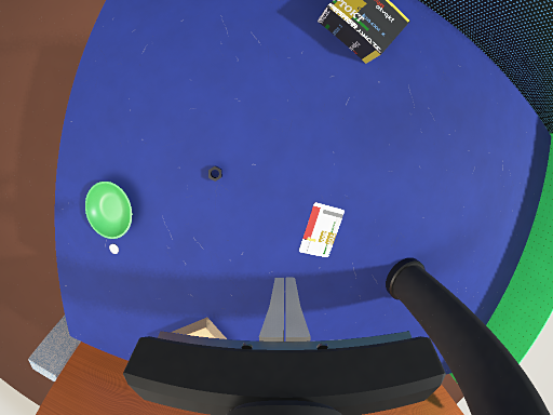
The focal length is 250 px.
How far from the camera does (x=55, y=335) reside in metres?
0.850

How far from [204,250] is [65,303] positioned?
1.248 feet

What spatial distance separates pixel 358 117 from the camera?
357 millimetres

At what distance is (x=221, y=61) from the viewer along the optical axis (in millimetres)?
313

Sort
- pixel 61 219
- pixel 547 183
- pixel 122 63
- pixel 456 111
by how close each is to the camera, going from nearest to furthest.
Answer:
pixel 122 63 → pixel 61 219 → pixel 456 111 → pixel 547 183

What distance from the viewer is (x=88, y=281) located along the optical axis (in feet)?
1.214

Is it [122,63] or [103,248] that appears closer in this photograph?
[122,63]

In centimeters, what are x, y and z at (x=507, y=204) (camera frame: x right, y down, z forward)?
(60.7, -0.7, 44.8)

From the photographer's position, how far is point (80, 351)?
436mm

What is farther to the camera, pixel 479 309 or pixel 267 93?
pixel 479 309

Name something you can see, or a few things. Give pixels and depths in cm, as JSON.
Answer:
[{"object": "box", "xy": [364, 25], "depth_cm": 27.0}, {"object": "card", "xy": [321, 230], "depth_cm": 39.5}, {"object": "coin", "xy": [113, 249], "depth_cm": 36.0}, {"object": "nut", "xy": [212, 177], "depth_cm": 34.5}, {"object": "bowl", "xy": [108, 210], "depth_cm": 34.1}]

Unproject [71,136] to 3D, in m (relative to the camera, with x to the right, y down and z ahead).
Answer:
(-0.348, -0.120, 0.306)

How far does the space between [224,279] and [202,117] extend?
261 millimetres

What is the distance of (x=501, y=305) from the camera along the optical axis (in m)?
0.537

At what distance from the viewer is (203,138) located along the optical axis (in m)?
0.340

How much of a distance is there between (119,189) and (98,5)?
162.0 cm

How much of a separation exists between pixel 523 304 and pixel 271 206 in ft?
2.785

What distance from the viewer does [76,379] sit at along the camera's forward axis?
35.2 cm
